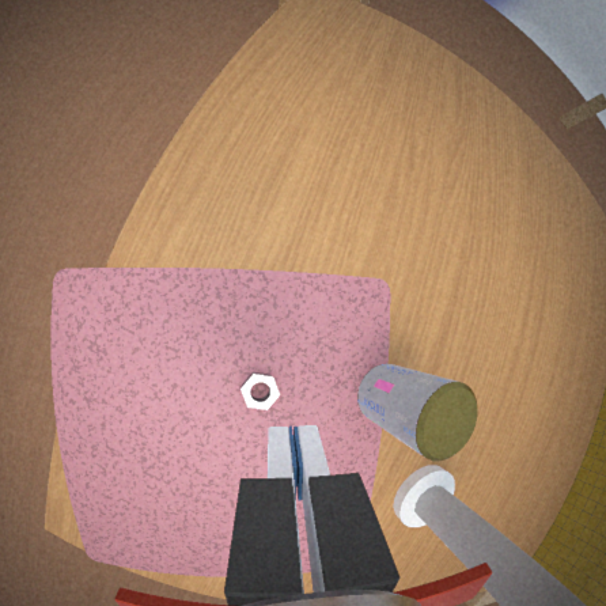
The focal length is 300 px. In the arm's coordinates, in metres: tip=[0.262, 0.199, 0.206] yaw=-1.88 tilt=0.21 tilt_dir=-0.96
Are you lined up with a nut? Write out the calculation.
Nut: pixel (265, 398)
Going straight down, the gripper lands at: (267, 392)
Offset right in the image: about -0.004 m
Offset up in the image: about -0.003 m
Image right, in the arm's axes = (cos(yaw), sin(yaw)) = (cos(-1.88), sin(-1.88)) = (-0.304, -0.953)
Image up, in the arm's axes = (-sin(yaw), cos(yaw)) = (0.953, -0.304)
Move = offset right * image right + offset up * image up = -0.004 * (-0.304, -0.953) + (-0.003) * (0.953, -0.304) = (-0.002, 0.005) m
Goal = tip + move = (0.262, 0.199) + (-0.002, 0.005) = (0.260, 0.204) m
Distance to move = sqrt((-0.002)^2 + 0.005^2) = 0.005 m
Lined up (within 0.02 m)? 0.005 < 0.02, so yes
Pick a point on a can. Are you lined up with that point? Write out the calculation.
Can: pixel (420, 409)
Going straight down, the gripper lands at: (267, 392)
Offset right in the image: about 0.099 m
Offset up in the image: about 0.005 m (as if seen from straight overhead; perspective puts the point's pixel below the landing spot)
Image right, in the arm's axes = (cos(yaw), sin(yaw)) = (cos(-1.88), sin(-1.88)) = (-0.304, -0.953)
Image up, in the arm's axes = (-sin(yaw), cos(yaw)) = (0.953, -0.304)
Move = offset right * image right + offset up * image up = 0.099 * (-0.304, -0.953) + 0.005 * (0.953, -0.304) = (-0.025, -0.096) m
Goal = tip + move = (0.262, 0.199) + (-0.025, -0.096) = (0.237, 0.103) m
Distance to move = sqrt((-0.025)^2 + (-0.096)^2) = 0.099 m
Lined up (within 0.02 m)? 0.099 >= 0.02, so no
